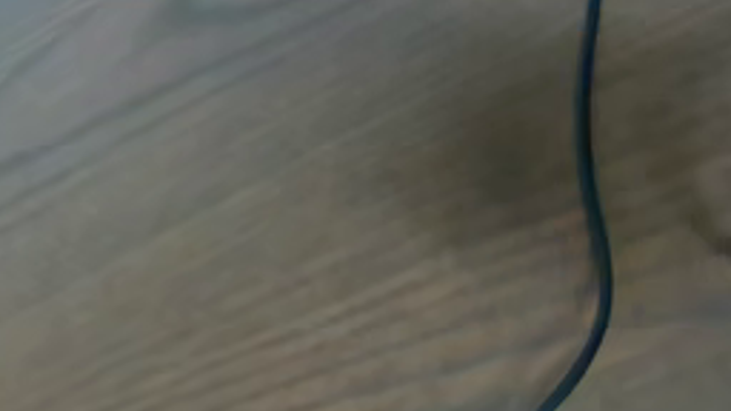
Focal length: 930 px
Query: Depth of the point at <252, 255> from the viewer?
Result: 41.6 cm.
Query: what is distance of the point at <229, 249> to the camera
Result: Around 42.2 cm.
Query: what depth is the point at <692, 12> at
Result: Depth: 36.7 cm.
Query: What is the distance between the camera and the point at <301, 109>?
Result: Roughly 42.8 cm.
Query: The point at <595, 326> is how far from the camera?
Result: The camera is 34.5 cm from the point at <595, 326>.
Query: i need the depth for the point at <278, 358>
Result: 39.4 cm or so.
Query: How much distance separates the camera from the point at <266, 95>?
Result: Somewhere near 43.9 cm.
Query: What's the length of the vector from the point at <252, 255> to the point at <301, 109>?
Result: 7.0 cm or so.
